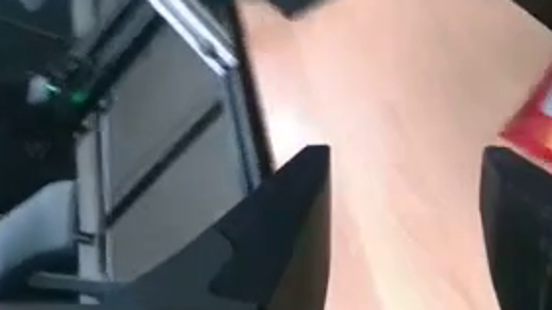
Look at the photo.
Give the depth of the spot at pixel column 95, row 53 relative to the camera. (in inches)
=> Around 23.5 inches.
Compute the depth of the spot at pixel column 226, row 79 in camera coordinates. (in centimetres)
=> Around 44.6 centimetres.
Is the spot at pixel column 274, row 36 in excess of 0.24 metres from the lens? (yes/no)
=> Yes.
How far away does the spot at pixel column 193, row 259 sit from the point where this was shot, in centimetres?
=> Around 7.0 centimetres.
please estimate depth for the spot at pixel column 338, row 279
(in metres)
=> Around 0.320 metres.
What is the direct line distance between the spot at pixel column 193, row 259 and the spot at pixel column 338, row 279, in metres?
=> Around 0.259 metres.
